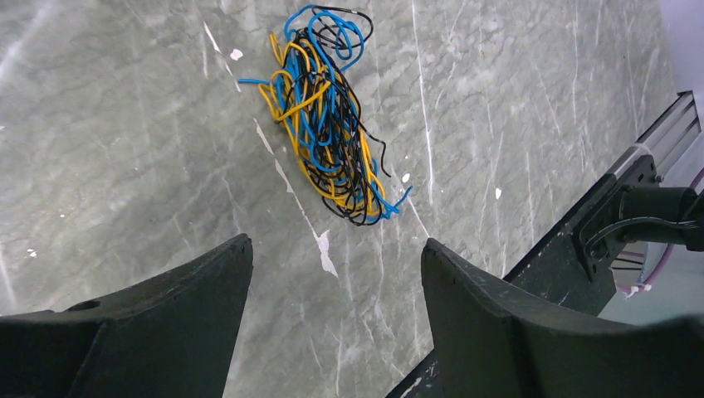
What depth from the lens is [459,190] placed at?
11.84 inches

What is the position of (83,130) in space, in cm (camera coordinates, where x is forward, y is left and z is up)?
(17.2, 13.0, 3.4)

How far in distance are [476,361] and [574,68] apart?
41.5cm

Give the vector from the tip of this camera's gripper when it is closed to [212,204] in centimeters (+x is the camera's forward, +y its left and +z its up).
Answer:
(5.4, 7.2, 1.6)

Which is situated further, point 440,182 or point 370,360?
point 440,182

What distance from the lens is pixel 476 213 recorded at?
0.31 m

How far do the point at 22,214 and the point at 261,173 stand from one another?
11.3 cm

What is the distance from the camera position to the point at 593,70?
407 mm

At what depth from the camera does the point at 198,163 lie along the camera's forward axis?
7.82 inches

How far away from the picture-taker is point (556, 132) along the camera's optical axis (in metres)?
0.37

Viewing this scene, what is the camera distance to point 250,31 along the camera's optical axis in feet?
0.70

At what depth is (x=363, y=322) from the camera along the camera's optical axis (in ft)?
0.83

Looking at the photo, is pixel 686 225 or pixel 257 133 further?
pixel 686 225

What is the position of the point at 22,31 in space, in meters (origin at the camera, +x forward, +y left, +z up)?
(0.161, 0.149, 0.077)

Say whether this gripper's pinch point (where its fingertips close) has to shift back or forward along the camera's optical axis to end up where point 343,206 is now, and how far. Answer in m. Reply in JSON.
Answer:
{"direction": "forward", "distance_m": 0.083}

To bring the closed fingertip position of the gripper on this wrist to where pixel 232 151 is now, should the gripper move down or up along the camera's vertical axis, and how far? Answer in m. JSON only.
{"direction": "up", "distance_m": 0.047}

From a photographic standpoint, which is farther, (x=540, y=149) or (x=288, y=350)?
(x=540, y=149)

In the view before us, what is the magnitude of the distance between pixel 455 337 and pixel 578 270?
0.36m

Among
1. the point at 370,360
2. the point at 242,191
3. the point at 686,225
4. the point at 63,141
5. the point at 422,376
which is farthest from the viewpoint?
the point at 686,225

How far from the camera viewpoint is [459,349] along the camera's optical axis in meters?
0.10

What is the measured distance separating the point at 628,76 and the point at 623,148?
0.305ft

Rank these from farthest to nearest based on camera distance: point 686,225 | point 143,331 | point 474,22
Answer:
point 686,225 → point 474,22 → point 143,331

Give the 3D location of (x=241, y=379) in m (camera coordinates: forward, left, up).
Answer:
(0.212, 0.066, -0.106)

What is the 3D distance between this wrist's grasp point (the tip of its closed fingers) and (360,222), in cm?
10.1

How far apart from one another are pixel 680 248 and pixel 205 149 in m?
0.65

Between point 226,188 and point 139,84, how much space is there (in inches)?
2.71

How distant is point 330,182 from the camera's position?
8.73 inches
